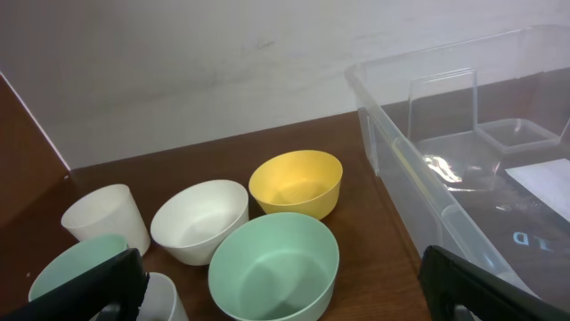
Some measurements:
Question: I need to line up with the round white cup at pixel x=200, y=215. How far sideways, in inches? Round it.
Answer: Just about 5 inches to the left.

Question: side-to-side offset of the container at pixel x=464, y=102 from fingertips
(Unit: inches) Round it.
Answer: 11 inches to the right to line up with the container at pixel x=464, y=102.

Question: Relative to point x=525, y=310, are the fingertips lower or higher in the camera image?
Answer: In the camera image, the fingertips appear higher than point x=525, y=310.

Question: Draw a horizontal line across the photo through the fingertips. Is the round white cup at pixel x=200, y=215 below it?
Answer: No.

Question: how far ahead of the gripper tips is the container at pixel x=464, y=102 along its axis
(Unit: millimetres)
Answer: That'd be 358 millimetres.

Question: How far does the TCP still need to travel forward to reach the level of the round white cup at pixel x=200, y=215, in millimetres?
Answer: 249 millimetres in the pointing direction.

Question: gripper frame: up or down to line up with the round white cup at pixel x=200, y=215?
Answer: To aim directly at the round white cup at pixel x=200, y=215, the end effector must shift, in its own frame, down.

